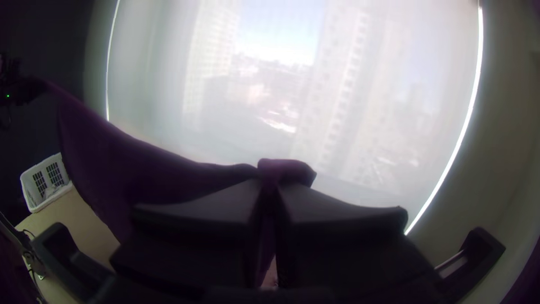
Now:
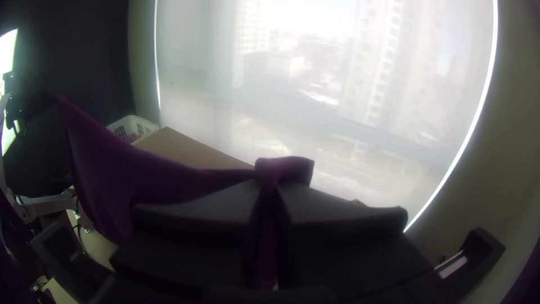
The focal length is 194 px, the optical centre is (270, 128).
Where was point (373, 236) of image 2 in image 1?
on the gripper
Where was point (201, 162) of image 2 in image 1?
hidden
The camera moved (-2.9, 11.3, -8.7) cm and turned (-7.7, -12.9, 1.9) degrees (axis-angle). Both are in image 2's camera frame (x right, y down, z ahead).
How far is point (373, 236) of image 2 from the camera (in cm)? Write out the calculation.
In image 1: it moves with the camera, so can't triangulate
Depth: about 3.7 cm
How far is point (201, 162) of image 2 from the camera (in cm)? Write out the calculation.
In image 1: hidden, so can't triangulate
Depth: about 80.5 cm
